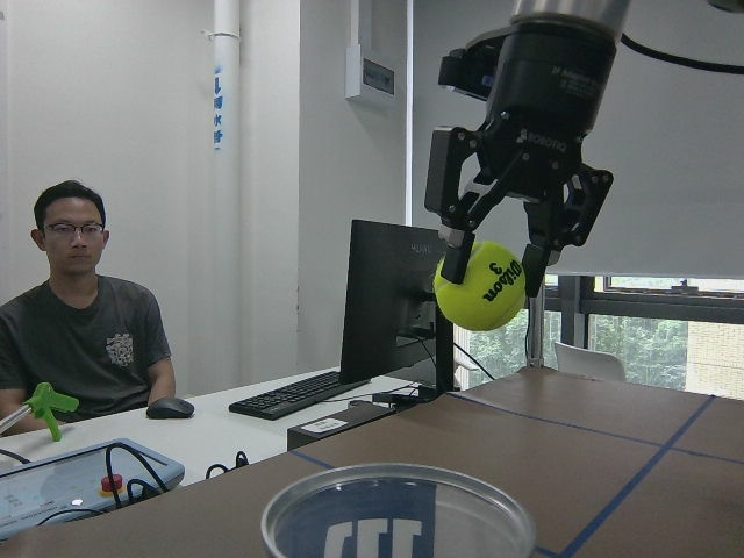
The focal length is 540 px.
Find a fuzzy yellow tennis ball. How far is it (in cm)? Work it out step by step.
Location: (489, 297)
Opposite edges: (441, 309), (521, 267)
Size in the image = sqrt((521 - 441)^2 + (309 - 267)^2) = 90 px
Actual size ≈ 6.8 cm
Depth = focal length * actual size / size in the image = 540 * 6.8 / 90 = 40.8 cm
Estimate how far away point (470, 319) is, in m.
0.405
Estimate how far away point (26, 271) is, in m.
2.120
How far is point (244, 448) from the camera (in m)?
1.046
